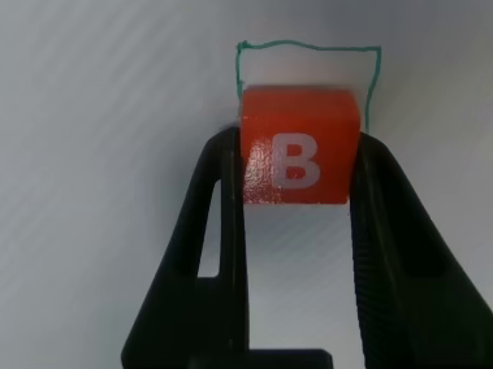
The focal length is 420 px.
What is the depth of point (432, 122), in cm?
12.9
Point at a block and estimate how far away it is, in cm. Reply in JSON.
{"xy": [299, 121], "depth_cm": 10.6}
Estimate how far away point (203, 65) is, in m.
0.113
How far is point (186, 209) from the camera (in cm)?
9.8
